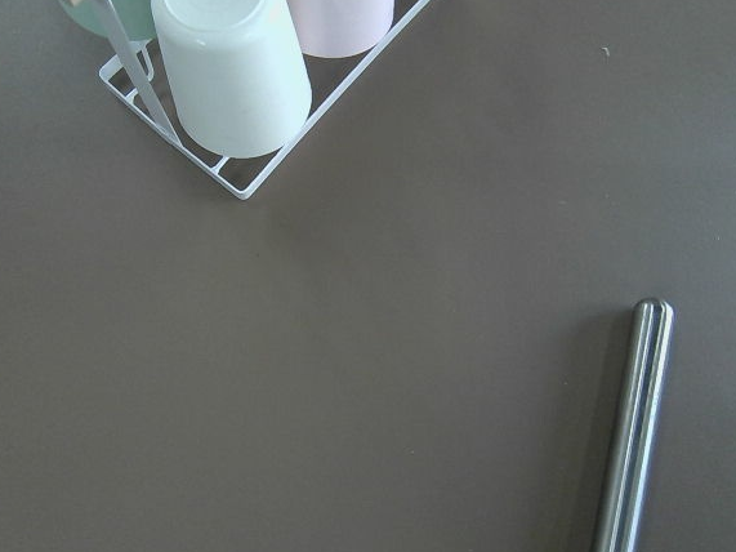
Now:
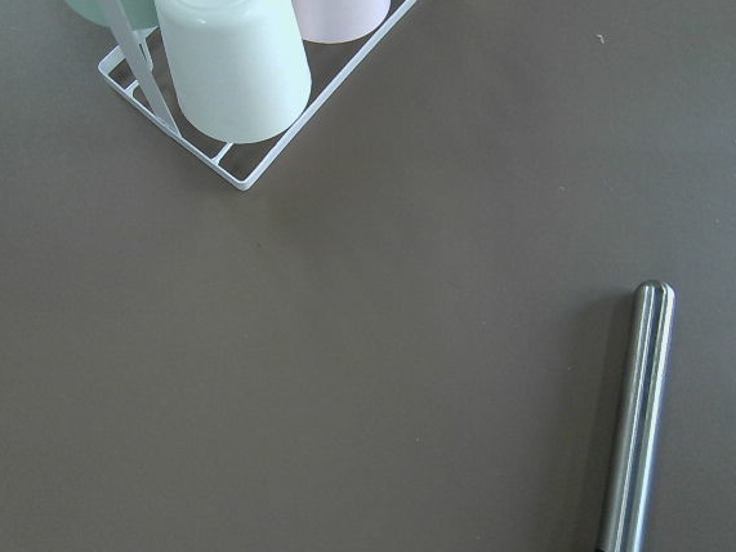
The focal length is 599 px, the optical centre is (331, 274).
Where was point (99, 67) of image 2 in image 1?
[100, 73]
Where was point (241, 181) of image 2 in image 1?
[240, 190]
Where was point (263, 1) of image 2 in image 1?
[263, 22]
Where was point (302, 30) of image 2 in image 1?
[302, 44]
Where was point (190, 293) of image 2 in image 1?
[187, 303]
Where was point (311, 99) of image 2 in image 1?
[311, 111]
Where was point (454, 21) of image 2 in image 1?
[458, 30]
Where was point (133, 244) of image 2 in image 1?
[131, 253]
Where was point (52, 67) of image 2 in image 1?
[52, 72]
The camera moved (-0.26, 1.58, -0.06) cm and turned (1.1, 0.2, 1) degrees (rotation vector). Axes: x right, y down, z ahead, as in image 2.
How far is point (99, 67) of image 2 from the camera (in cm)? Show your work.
Same point in image 1: (100, 73)
Lens distortion: small
Without the rotation = (100, 73) rotated by (-1.1, -0.2, -1) degrees = (96, 89)
Parallax in y = 89 - 67 = 22 px
Pixels from centre = 89 - 274 = -185 px
Depth = (focal length * move down - pixels from centre * move ahead) / parallax = (599 * 1.58 - (-185) * (-0.06)) / 22 = (946.42 - 11.1) / 22 = 935.32 / 22 = 42.5 cm
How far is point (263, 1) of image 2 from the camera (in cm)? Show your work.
Same point in image 1: (263, 22)
Lens distortion: small
Without the rotation = (263, 22) rotated by (-1.1, -0.2, -1) degrees = (257, 37)
Parallax in y = 37 - 1 = 36 px
Pixels from centre = 37 - 274 = -237 px
Depth = (focal length * move down - pixels from centre * move ahead) / parallax = (599 * 1.58 - (-237) * (-0.06)) / 36 = (946.42 - 14.22) / 36 = 932.2 / 36 = 25.9 cm
